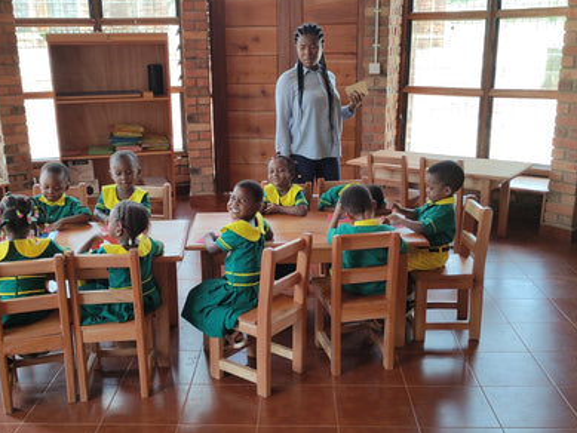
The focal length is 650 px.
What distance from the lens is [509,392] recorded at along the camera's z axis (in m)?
3.36

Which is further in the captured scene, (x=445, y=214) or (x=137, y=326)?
(x=445, y=214)

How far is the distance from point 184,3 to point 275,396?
4.67 m

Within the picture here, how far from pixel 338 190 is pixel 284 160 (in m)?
0.41

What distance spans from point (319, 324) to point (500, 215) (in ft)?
9.13

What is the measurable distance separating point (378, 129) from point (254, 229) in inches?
151

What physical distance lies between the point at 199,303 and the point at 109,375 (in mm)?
654

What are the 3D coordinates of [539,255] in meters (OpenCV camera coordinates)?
(2.05, 0.32, 5.41)

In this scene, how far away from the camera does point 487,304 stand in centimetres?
444

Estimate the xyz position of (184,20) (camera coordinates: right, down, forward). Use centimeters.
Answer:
(-107, -202, 668)

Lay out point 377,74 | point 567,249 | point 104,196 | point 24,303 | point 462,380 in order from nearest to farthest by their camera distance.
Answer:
point 24,303
point 462,380
point 104,196
point 567,249
point 377,74

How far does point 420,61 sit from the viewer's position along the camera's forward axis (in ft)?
22.2

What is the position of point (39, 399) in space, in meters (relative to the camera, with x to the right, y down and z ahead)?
(-1.26, 0.93, 3.25)

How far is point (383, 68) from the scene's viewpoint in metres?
6.63

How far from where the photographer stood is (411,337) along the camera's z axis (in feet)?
13.0

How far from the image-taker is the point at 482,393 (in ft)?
11.0

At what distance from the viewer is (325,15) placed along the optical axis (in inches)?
262

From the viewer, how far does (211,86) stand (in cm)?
702

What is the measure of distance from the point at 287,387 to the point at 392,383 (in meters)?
0.55

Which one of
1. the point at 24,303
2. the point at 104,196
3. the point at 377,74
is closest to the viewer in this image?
the point at 24,303

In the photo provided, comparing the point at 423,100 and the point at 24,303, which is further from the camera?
the point at 423,100

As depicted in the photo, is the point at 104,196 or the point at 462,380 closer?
the point at 462,380

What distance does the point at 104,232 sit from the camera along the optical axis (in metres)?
3.76
